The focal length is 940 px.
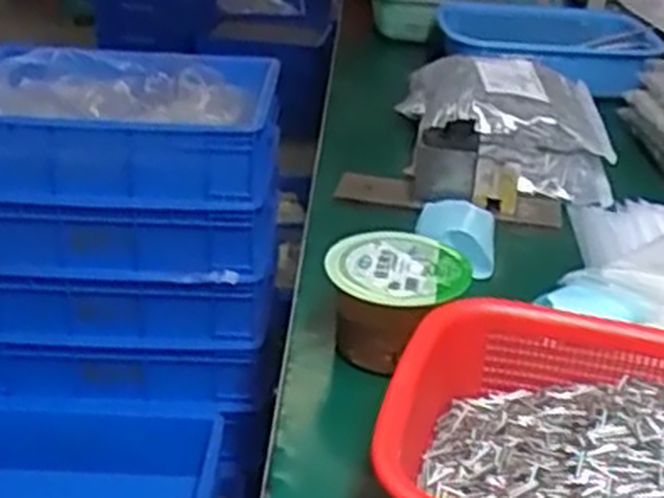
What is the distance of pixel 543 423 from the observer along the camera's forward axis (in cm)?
55.4

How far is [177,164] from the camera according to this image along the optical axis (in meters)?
1.154

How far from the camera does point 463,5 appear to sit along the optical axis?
1.325 metres

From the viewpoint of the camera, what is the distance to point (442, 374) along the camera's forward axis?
0.606m

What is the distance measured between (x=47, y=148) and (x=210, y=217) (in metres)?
0.208

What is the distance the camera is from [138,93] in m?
1.302

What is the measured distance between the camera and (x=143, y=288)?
48.19 inches

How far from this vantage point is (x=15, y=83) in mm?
1309

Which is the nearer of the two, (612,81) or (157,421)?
(612,81)

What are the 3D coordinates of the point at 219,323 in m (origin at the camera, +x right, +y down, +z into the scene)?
(-0.147, 0.098, 1.252)

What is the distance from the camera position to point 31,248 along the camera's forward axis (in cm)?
119.7

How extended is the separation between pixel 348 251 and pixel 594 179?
375 millimetres

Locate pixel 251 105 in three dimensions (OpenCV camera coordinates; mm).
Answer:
(-111, -199, 1316)

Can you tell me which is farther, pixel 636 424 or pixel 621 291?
pixel 621 291

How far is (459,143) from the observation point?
85.4 cm

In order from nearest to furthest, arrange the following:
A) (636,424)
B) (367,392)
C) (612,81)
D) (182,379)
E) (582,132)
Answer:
(636,424) → (367,392) → (582,132) → (612,81) → (182,379)

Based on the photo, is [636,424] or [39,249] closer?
[636,424]

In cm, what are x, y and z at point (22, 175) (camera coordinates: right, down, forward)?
(-37.0, -8.8, 116.0)

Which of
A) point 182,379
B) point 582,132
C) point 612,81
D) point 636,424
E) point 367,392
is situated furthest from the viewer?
point 182,379

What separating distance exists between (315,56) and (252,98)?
4.780 feet

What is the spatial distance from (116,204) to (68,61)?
11.38 inches

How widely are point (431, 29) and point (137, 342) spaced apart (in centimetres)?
60.1

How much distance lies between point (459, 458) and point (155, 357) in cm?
78.1
